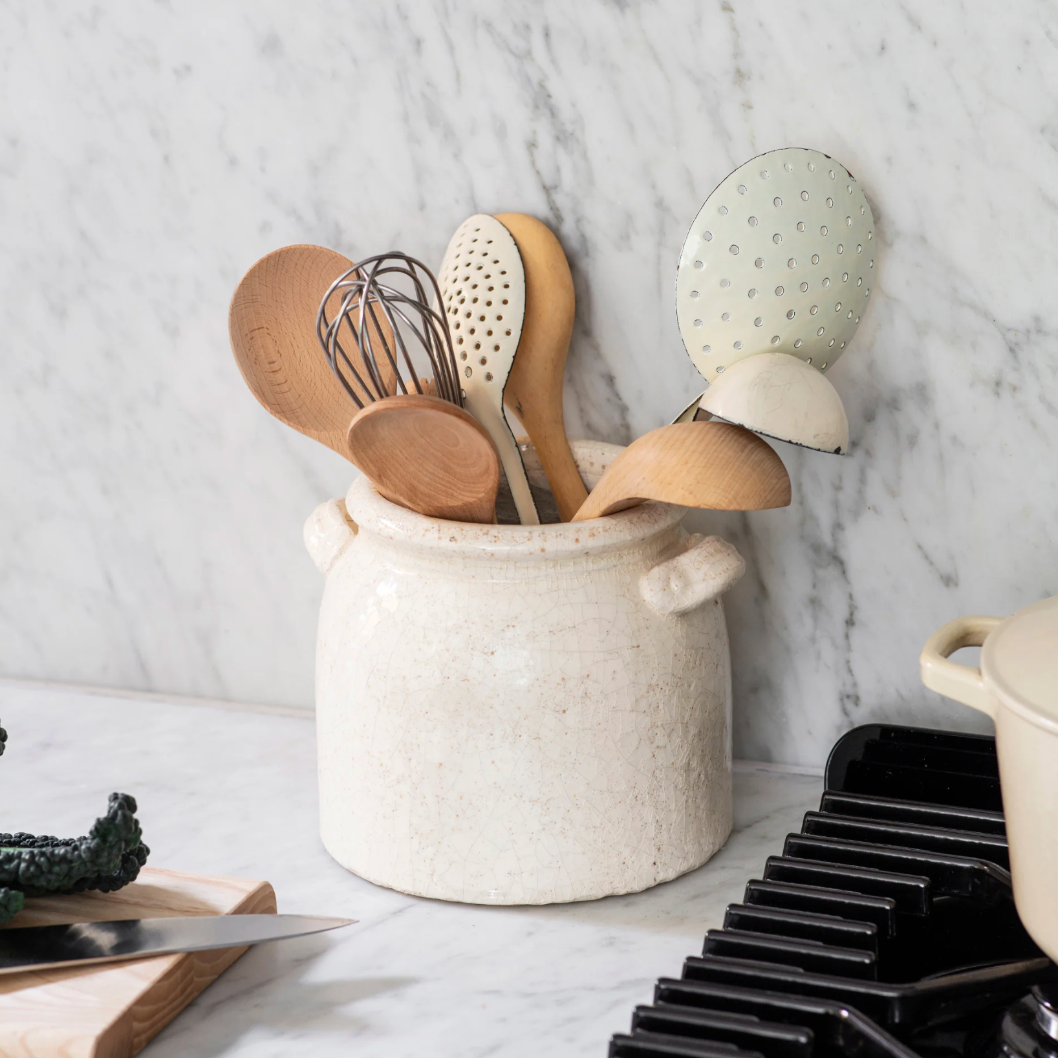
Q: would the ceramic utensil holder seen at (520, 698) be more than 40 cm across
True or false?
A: false
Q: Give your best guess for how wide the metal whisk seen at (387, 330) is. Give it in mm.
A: approximately 67 mm
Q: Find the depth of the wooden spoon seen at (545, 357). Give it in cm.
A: approximately 99.2 cm
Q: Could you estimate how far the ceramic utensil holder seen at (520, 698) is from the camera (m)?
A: approximately 0.890 m
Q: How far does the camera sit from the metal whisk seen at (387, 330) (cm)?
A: approximately 102.7 cm
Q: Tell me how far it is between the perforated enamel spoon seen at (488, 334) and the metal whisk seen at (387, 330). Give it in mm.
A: approximately 88 mm
